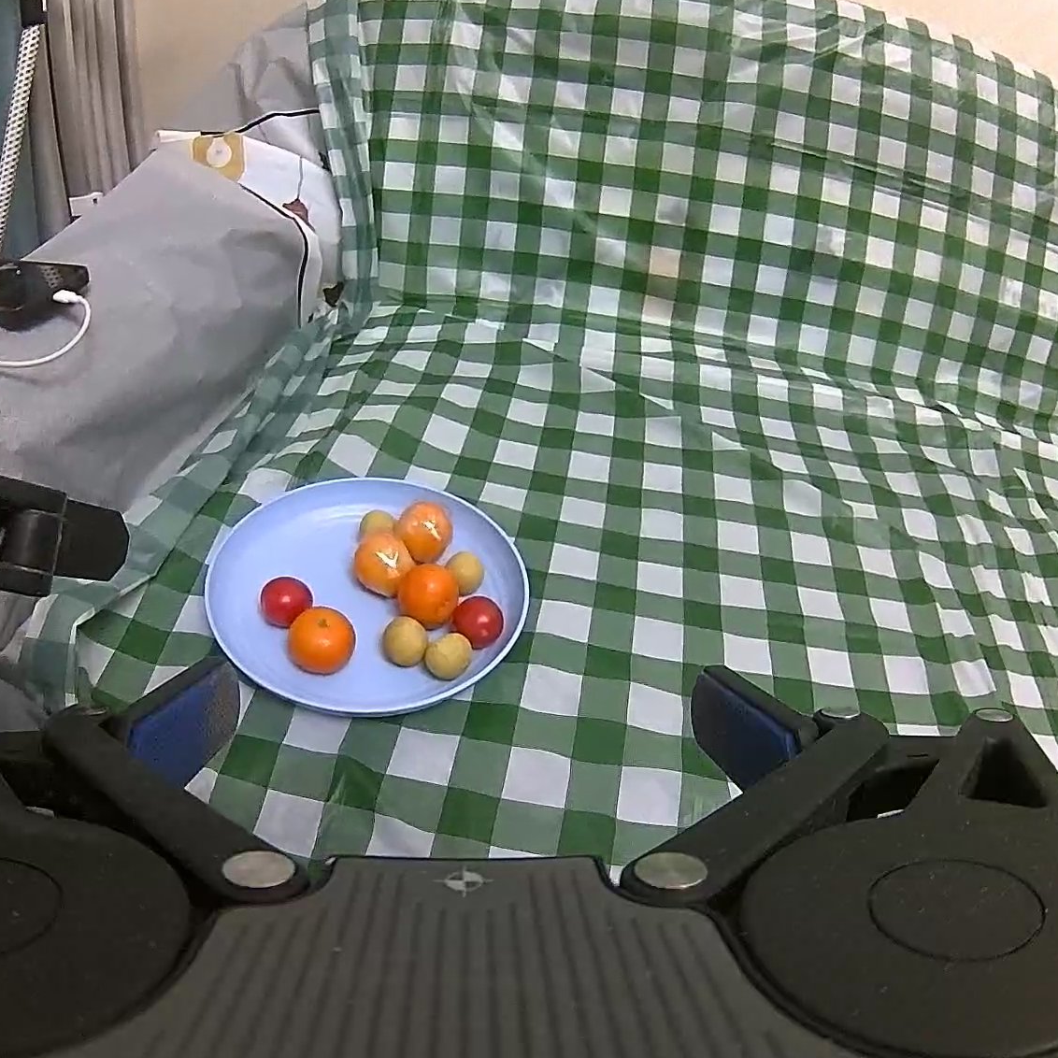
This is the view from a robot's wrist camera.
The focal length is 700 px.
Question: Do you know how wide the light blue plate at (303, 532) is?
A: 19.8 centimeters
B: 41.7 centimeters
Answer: A

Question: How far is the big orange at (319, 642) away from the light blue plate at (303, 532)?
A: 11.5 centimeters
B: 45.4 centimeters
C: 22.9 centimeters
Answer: A

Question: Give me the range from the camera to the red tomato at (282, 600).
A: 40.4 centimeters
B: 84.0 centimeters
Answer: A

